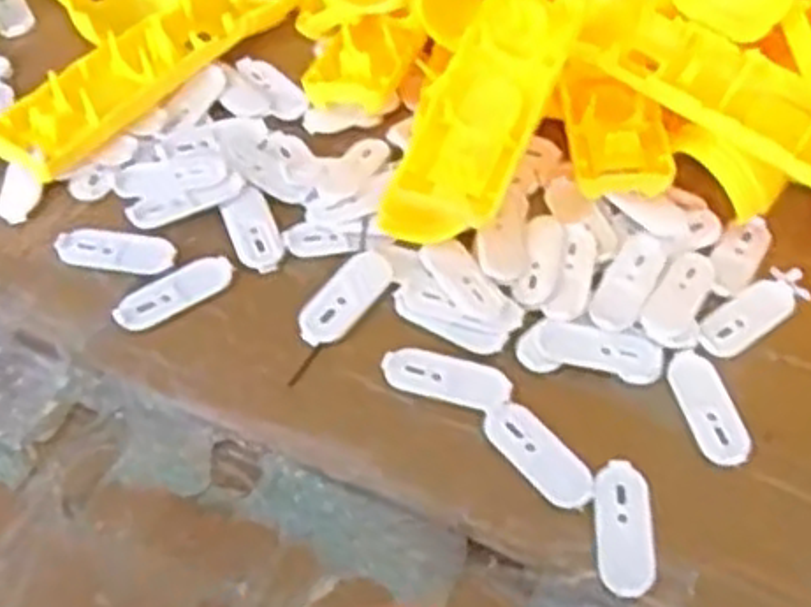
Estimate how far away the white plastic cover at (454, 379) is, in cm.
42.1
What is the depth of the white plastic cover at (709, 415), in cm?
41.5
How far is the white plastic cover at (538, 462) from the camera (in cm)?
40.1
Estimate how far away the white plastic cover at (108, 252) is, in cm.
45.9
